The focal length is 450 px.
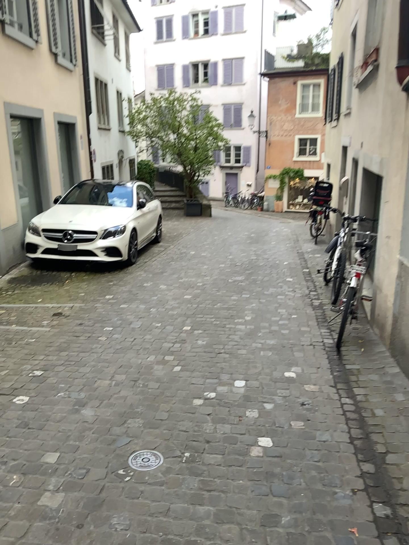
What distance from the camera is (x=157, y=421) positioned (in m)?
2.86

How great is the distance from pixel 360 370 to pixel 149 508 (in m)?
2.09

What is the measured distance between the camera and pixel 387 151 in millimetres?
3896

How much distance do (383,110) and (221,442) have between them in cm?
306

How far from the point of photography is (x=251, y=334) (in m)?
4.43

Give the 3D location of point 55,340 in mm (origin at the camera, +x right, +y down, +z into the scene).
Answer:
(-1389, 695, 4242)

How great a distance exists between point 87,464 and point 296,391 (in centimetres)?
154

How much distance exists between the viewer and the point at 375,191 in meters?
4.25

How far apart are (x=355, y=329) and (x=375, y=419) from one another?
1594 mm

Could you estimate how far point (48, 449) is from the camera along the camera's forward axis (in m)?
2.56

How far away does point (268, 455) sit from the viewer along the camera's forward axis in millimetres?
2516

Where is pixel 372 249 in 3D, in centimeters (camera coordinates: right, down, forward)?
(162, -17, 434)

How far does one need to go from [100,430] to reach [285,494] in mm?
1168

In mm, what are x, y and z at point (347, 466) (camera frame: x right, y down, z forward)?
(766, 1066, 2416)

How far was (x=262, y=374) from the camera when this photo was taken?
139 inches

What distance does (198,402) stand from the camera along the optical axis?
3109 millimetres

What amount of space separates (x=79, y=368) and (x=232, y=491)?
1829 mm

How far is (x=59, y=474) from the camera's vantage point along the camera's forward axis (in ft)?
7.66
